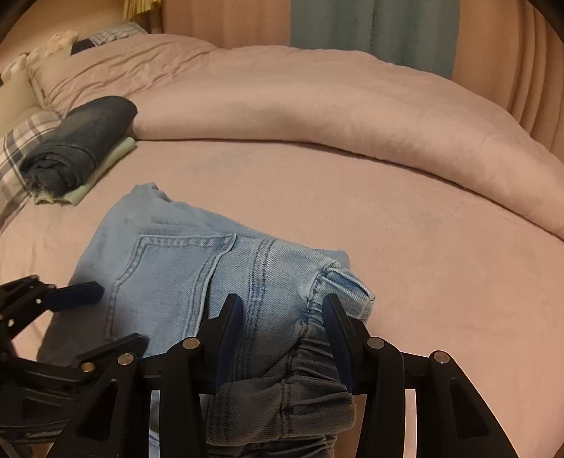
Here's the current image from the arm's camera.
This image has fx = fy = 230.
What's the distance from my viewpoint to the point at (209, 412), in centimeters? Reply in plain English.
The point at (209, 412) has a depth from the camera of 8.3 centimeters.
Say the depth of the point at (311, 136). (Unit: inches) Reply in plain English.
The point at (311, 136) is at a depth of 12.1 inches.
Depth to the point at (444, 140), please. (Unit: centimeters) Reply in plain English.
From the lens, the point at (444, 140) is about 23.4 centimeters away.
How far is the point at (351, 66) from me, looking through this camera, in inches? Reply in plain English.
Along the camera's viewing axis, the point at (351, 66) is 20.7 inches out.
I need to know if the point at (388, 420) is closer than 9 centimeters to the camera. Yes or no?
yes
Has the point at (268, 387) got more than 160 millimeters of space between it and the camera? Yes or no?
no
